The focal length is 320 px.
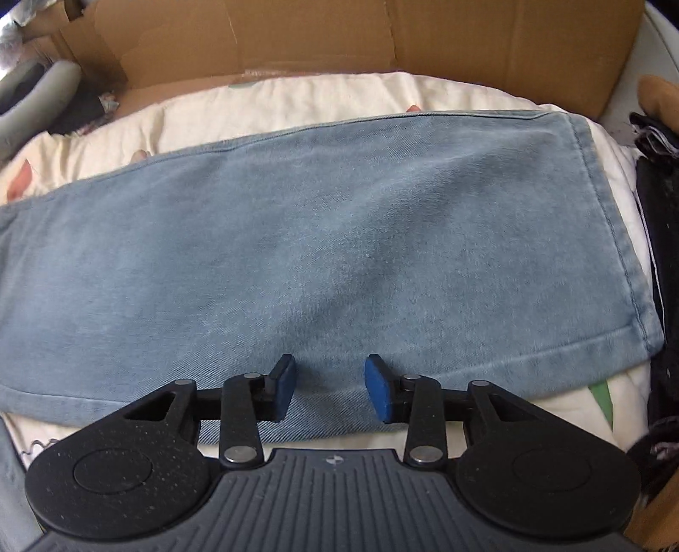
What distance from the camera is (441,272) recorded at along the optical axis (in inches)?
6.34

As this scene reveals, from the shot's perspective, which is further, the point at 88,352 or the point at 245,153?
the point at 245,153

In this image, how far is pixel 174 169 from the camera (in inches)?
7.47

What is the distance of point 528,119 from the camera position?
0.622 feet

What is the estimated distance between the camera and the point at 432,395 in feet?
0.274

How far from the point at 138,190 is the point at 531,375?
0.902ft

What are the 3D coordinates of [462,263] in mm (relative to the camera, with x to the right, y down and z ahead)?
(63, -15, 161)

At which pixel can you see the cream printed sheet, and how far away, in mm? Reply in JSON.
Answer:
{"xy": [296, 98], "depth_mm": 228}

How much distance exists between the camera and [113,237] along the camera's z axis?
0.168 meters

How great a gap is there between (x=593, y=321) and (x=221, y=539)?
8.03 inches

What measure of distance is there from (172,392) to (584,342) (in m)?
0.200

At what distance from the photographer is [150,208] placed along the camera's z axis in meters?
0.178

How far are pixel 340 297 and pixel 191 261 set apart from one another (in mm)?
91

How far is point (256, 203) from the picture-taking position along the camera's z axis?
188 millimetres

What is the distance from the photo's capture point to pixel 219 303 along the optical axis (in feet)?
0.535

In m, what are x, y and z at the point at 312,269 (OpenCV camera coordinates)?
(-0.018, -0.012, 0.168)
